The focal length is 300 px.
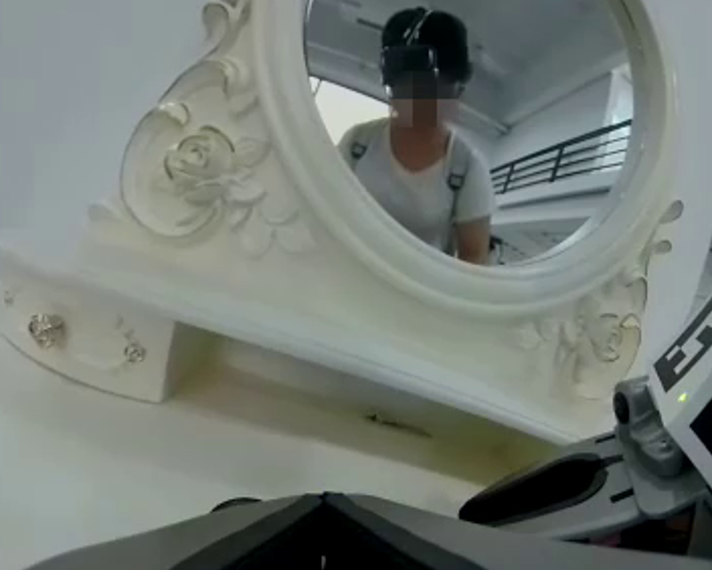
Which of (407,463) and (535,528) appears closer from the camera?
(535,528)

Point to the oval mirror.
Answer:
[488, 81]

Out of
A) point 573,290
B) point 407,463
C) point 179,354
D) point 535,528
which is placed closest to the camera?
point 535,528

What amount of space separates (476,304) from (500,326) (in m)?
0.050

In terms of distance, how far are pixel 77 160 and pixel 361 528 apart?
413mm

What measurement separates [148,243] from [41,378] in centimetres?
16.1

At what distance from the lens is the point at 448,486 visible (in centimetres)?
23.7

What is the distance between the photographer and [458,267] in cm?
30.1

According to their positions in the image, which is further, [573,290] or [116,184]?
[573,290]

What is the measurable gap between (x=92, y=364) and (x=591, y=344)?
0.505m

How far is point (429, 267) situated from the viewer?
296 millimetres

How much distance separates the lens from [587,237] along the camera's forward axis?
0.337m

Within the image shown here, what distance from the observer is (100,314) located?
0.536ft

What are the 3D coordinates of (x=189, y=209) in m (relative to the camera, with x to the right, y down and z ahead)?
(-0.157, -0.078, 0.270)

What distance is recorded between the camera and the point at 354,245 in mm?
287

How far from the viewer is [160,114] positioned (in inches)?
9.98

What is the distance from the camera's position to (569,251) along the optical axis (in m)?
0.335

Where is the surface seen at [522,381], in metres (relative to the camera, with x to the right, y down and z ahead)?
(0.204, 0.109, 0.338)
